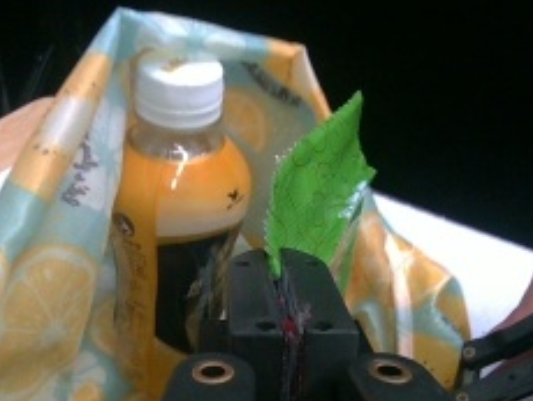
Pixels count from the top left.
(1) With fingers that open to 5 centimetres, is the white cap at (179,82) too wide for the gripper to close around it? Answer in JSON.
Solution: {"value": false}
(2) With the orange juice bottle as the fixed target, is the white cap at (179,82) moved down or up in the image? Answer in JSON.
Solution: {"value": "down"}
